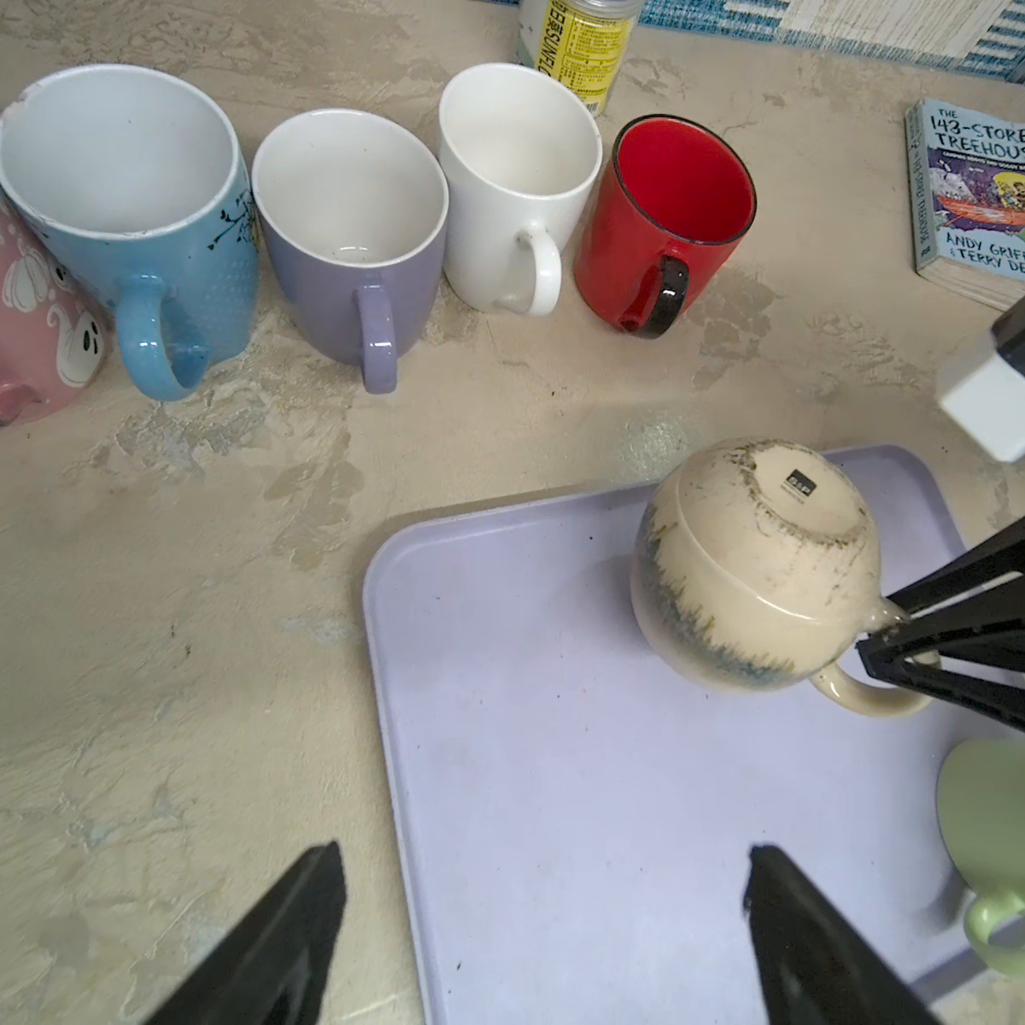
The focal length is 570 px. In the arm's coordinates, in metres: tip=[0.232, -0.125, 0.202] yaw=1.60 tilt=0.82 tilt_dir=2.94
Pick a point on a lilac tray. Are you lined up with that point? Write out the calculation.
Lilac tray: at (592, 784)
Going straight down, the gripper lands at: (442, 749)
Gap right in the picture ≈ 0.073 m
Gap up in the picture ≈ -0.016 m
Picture right, in the arm's axes = (cos(yaw), sin(yaw)) = (cos(1.60), sin(1.60)) = (-0.029, 1.000)
Picture up, in the arm's axes = (-sin(yaw), cos(yaw)) = (-1.000, -0.029)
Move = gap right × picture right + gap up × picture up = 0.073 × (-0.029, 1.000) + (-0.016) × (-1.000, -0.029) = (0.014, 0.073) m
Target = tip + move = (0.232, -0.125) + (0.014, 0.073) = (0.246, -0.052) m
Distance to move = √(0.014² + 0.073²) = 0.074 m
Lined up (within 0.02 m)? 0.074 ≥ 0.02, so no
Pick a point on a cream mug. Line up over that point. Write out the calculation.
Cream mug: at (758, 600)
Going straight down, the gripper lands at: (442, 749)
Gap right in the picture ≈ 0.103 m
Gap up in the picture ≈ 0.052 m
Picture right, in the arm's axes = (cos(yaw), sin(yaw)) = (cos(1.60), sin(1.60)) = (-0.029, 1.000)
Picture up, in the arm's axes = (-sin(yaw), cos(yaw)) = (-1.000, -0.029)
Move = gap right × picture right + gap up × picture up = 0.103 × (-0.029, 1.000) + 0.052 × (-1.000, -0.029) = (-0.055, 0.101) m
Target = tip + move = (0.232, -0.125) + (-0.055, 0.101) = (0.177, -0.024) m
Distance to move = √((-0.055)² + 0.101²) = 0.115 m
Already lined up (within 0.02 m)? 0.115 ≥ 0.02, so no
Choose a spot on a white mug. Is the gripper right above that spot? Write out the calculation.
White mug: at (518, 130)
Going straight down, the gripper lands at: (442, 749)
Gap right in the picture ≈ 0.020 m
Gap up in the picture ≈ 0.296 m
Picture right, in the arm's axes = (cos(yaw), sin(yaw)) = (cos(1.60), sin(1.60)) = (-0.029, 1.000)
Picture up, in the arm's axes = (-sin(yaw), cos(yaw)) = (-1.000, -0.029)
Move = gap right × picture right + gap up × picture up = 0.020 × (-0.029, 1.000) + 0.296 × (-1.000, -0.029) = (-0.297, 0.011) m
Target = tip + move = (0.232, -0.125) + (-0.297, 0.011) = (-0.065, -0.114) m
Distance to move = √((-0.297)² + 0.011²) = 0.297 m
Lined up (within 0.02 m)? 0.297 ≥ 0.02, so no
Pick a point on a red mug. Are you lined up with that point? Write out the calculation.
Red mug: at (666, 190)
Going straight down, the gripper lands at: (442, 749)
Gap right in the picture ≈ 0.124 m
Gap up in the picture ≈ 0.313 m
Picture right, in the arm's axes = (cos(yaw), sin(yaw)) = (cos(1.60), sin(1.60)) = (-0.029, 1.000)
Picture up, in the arm's axes = (-sin(yaw), cos(yaw)) = (-1.000, -0.029)
Move = gap right × picture right + gap up × picture up = 0.124 × (-0.029, 1.000) + 0.313 × (-1.000, -0.029) = (-0.317, 0.115) m
Target = tip + move = (0.232, -0.125) + (-0.317, 0.115) = (-0.085, -0.010) m
Distance to move = √((-0.317)² + 0.115²) = 0.337 m
Lined up (within 0.02 m)? 0.337 ≥ 0.02, so no
